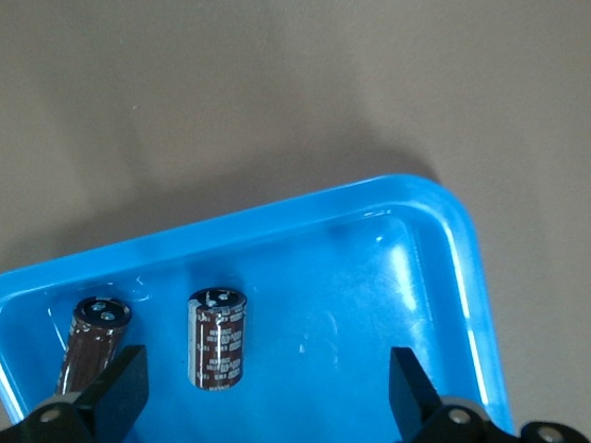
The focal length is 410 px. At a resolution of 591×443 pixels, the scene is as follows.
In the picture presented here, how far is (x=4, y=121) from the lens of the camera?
221 millimetres

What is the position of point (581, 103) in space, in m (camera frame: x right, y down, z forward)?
(0.136, -0.056, 0.193)

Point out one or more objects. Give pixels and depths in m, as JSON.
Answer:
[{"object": "electrolytic capacitors", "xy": [218, 340], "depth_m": 0.204}]

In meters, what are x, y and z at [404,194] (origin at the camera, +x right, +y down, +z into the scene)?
(0.047, -0.012, 0.178)

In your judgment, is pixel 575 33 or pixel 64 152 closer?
pixel 575 33

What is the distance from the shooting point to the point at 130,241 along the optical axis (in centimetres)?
19.6

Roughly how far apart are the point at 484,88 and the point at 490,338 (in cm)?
11.8

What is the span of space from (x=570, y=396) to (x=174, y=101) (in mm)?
267

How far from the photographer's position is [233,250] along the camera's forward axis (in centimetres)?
22.4

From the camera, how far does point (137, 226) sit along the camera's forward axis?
228mm

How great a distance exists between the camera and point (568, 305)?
216 millimetres

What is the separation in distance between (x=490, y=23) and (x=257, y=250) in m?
0.158

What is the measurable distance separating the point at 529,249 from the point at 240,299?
0.151 m

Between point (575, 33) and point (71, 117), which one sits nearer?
point (575, 33)

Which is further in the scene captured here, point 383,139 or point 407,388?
point 383,139

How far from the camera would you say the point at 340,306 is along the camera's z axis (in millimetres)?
226

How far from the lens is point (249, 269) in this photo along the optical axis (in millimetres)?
226

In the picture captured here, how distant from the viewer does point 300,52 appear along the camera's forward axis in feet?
0.653
